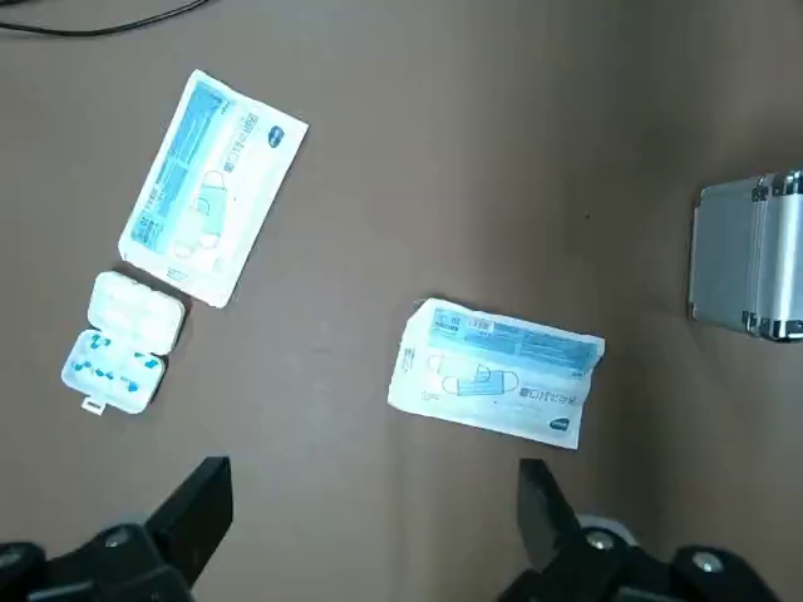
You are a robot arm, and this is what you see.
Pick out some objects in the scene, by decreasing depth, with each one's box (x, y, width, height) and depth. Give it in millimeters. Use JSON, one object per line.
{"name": "white plastic pill box", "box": [61, 272, 123, 143], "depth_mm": 603}
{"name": "white blue mask packet", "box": [388, 298, 217, 151], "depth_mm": 593}
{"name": "white blue mask packet", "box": [118, 70, 189, 237], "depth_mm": 574}

